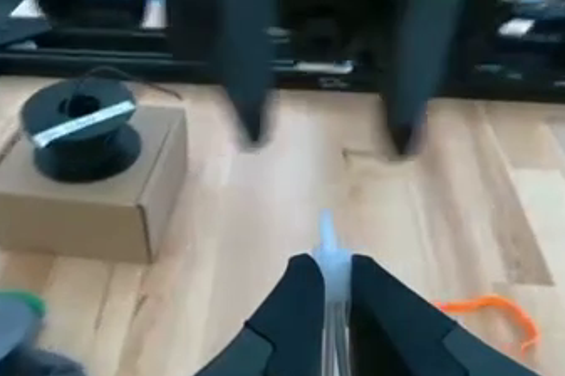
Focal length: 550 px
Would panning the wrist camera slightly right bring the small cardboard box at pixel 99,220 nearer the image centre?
no
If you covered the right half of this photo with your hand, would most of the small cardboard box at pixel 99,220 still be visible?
yes
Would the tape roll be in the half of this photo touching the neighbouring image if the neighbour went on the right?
no
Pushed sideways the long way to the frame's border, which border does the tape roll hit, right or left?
right
